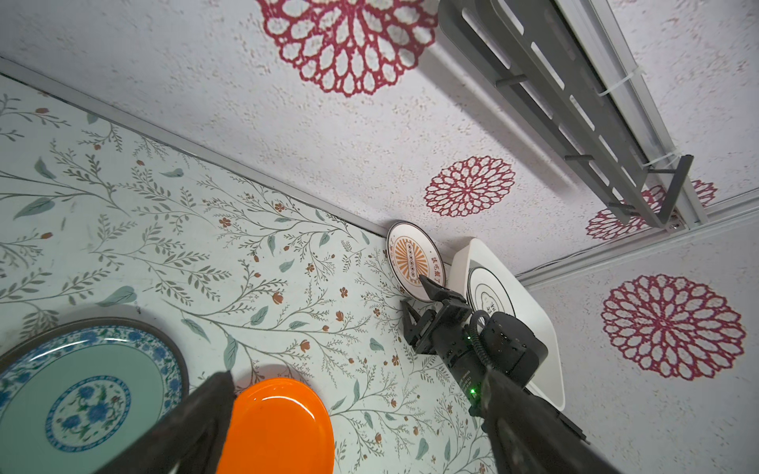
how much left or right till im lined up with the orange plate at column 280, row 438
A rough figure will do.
9 cm to the left.
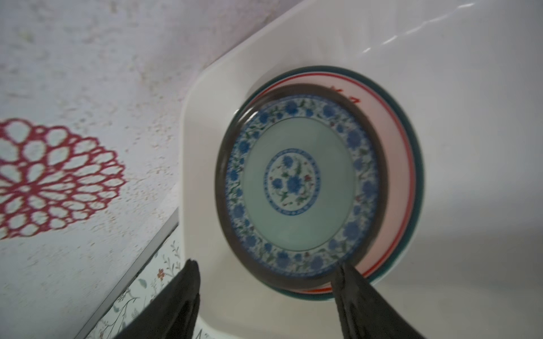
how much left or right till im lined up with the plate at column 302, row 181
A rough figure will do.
3 cm to the right.
